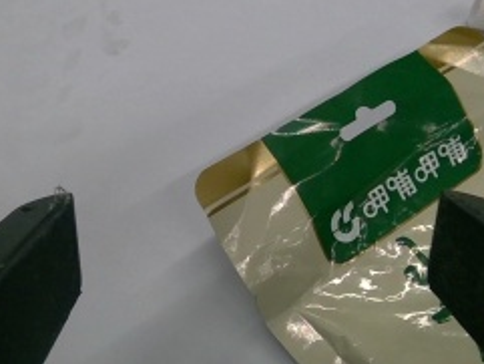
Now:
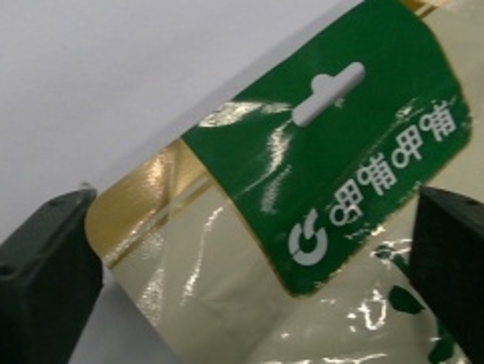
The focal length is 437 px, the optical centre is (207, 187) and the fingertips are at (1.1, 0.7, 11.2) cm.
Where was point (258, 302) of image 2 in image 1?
[306, 261]
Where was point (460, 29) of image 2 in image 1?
[474, 84]
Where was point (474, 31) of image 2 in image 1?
out of view
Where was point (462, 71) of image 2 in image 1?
[474, 115]
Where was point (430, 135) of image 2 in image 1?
[447, 160]
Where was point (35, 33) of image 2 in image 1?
[152, 70]
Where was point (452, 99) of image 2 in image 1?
[465, 135]
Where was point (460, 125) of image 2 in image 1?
[471, 155]
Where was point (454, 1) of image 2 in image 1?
[470, 63]
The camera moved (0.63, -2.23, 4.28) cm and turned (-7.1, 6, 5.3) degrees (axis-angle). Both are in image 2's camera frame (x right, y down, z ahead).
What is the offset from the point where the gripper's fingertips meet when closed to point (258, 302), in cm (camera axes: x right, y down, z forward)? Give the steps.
Same point in image 1: (306, 261)
Lens distortion: small
Corrected for the turn = (306, 261) rotated by (7.1, -6, -5.3) degrees = (262, 198)
Parallax in y = 198 - 302 = -104 px
Pixels from centre = 198 - 187 = 11 px
Depth = (focal length × move down - pixels from centre × move ahead) / parallax = (437 × (-2.23) - 11 × 4.28) / (-104) = (-974.51 - 47.08) / (-104) = -1021.59 / (-104) = 9.8 cm
Right of the camera = (x - centre x) × depth / focal length = (258 - 207) × 9.8 / 437 = 1.1 cm
Down from the camera = (y - centre y) × depth / focal length = (302 - 187) × 9.8 / 437 = 2.6 cm
From the fingertips = (right, down, depth) - fingertips = (1.1, 2.6, 9.8) - (1.1, 0.7, 11.2) = (0.0, 1.9, -1.4) cm
Would closing now pinch that exact spot? maybe
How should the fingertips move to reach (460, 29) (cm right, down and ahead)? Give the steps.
Same point in image 1: (474, 84)
Lens distortion: small
Corrected for the turn = (474, 84) rotated by (7.1, -6, -5.3) degrees = (411, 10)
Parallax in x = 411 - 460 = -49 px
Pixels from centre = 411 - 207 = 204 px
Depth = (focal length × move right - pixels from centre × move ahead) / parallax = (437 × 0.63 - 204 × 4.28) / (-49) = (275.31 - 873.12) / (-49) = -597.81 / (-49) = 12.2 cm
Right of the camera ≈ 7.2 cm
Down from the camera ≈ -4.5 cm
From the fingertips = (right, down, depth) - fingertips = (7.2, -4.5, 12.2) - (1.1, 0.7, 11.2) = (6.1, -5.2, 1.0) cm
Would closing now pinch that exact spot? no
